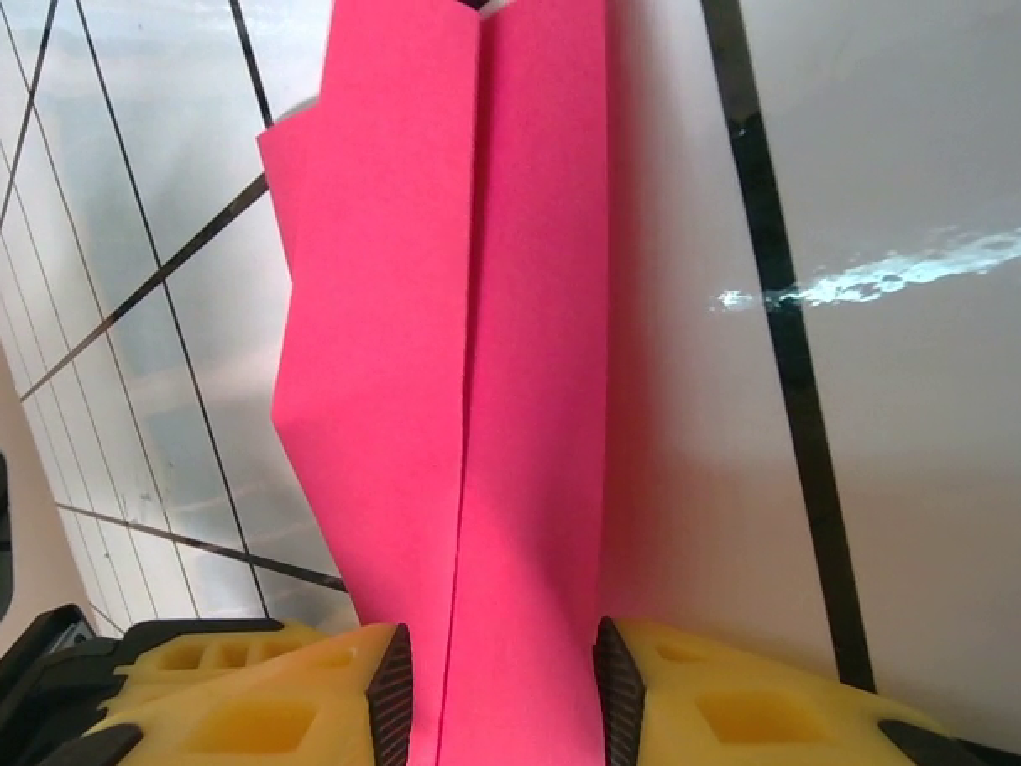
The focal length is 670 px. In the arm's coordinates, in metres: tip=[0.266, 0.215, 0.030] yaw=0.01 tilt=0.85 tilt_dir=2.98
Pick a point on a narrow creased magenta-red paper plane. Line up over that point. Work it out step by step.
Narrow creased magenta-red paper plane: pixel (440, 183)
Where the gripper would land: (566, 616)
Error right in the image ≈ -0.025 m
Error up in the image ≈ 0.062 m
Image right, in the arm's axes = (cos(yaw), sin(yaw)) = (cos(0.01), sin(0.01)) = (1.000, 0.010)
Image up, in the arm's axes = (-sin(yaw), cos(yaw)) = (-0.010, 1.000)
Move = error right · image right + error up · image up = -0.025 · (1.000, 0.010) + 0.062 · (-0.010, 1.000) = (-0.026, 0.062) m
Target = tip + move = (0.266, 0.215) + (-0.026, 0.062) = (0.240, 0.277) m
Distance to move = √((-0.026)² + 0.062²) = 0.067 m
Lined up before the move (within 0.02 m)? 0.067 ≥ 0.02, so no
